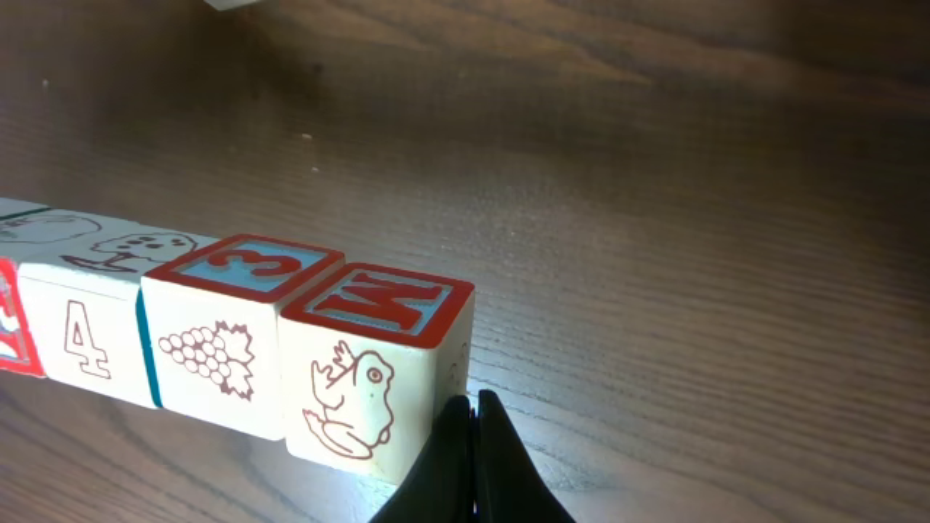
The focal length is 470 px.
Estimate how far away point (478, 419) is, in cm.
8.2
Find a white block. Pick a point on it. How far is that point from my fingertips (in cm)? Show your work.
Where the fingertips would meet: pixel (459, 432), depth: about 9.5 cm
White block: pixel (218, 292), depth: about 8.6 cm
Forward = object depth - fingertip depth = 8.6 - 9.5 = -0.9 cm
Right of the fingertips: about -4.4 cm
Down from the fingertips: about -2.9 cm
Distance = sqrt(forward^2 + right^2 + down^2) = sqrt((-0.9)^2 + (-4.4)^2 + (-2.9)^2) = 5.3 cm
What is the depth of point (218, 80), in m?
0.249
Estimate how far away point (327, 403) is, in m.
0.082
